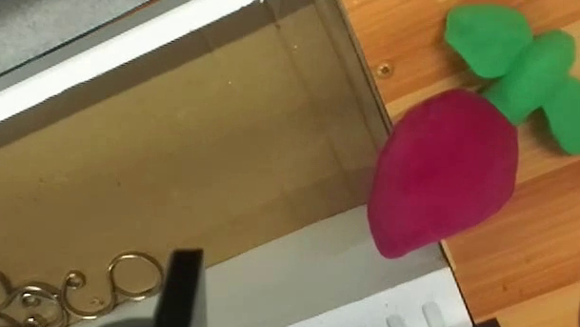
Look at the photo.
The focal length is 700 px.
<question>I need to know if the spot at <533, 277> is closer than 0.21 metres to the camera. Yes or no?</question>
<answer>no</answer>
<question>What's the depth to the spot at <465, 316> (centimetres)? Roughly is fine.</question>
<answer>The spot at <465, 316> sits about 34 centimetres away.</answer>
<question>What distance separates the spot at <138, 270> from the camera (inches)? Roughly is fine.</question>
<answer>About 18 inches from the camera.</answer>
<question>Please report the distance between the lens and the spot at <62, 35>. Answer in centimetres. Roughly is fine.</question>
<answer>Roughly 89 centimetres.</answer>
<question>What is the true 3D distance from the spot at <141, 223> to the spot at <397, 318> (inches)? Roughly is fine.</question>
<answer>Around 7 inches.</answer>
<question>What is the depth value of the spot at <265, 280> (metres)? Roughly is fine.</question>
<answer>0.39 metres, roughly.</answer>
